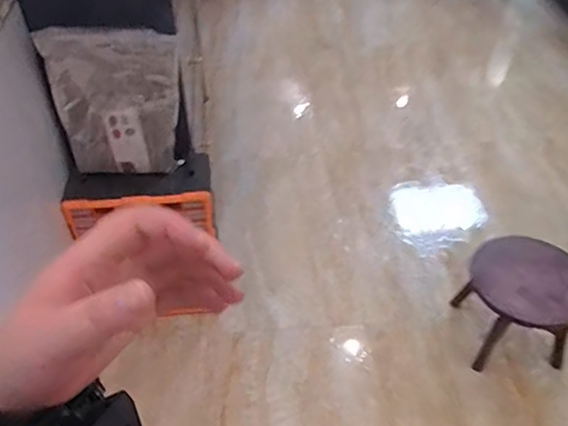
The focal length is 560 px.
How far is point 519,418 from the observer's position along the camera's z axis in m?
1.526

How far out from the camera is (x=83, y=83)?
1310mm

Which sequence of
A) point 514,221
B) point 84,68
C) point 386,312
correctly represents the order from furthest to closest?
point 514,221
point 386,312
point 84,68

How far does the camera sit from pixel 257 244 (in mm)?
1943

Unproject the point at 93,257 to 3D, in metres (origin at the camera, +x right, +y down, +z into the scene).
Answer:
(-0.086, 0.020, 0.242)

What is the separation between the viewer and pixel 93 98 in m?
1.340

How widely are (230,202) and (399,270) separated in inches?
26.75

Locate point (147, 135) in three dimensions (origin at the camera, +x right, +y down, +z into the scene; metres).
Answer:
(-0.340, -0.193, 1.360)

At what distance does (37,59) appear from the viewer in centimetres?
125.2

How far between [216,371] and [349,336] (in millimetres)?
402

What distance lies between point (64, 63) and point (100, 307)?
1.196m

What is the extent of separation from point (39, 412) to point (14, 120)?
3.549ft

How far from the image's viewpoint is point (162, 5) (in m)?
1.364

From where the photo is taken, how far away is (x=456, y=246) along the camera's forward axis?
2.096 metres

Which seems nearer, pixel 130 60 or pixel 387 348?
pixel 130 60

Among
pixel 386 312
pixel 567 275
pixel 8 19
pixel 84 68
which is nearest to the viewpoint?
pixel 8 19

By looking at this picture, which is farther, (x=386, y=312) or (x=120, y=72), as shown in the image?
(x=386, y=312)

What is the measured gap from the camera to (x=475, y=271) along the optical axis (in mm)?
1657

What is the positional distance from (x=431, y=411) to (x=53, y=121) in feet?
4.068

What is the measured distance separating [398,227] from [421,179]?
26.9 cm

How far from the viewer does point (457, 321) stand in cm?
173.9

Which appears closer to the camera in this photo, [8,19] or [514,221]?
[8,19]

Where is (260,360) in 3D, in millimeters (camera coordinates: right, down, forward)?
(-72, 433, 1617)
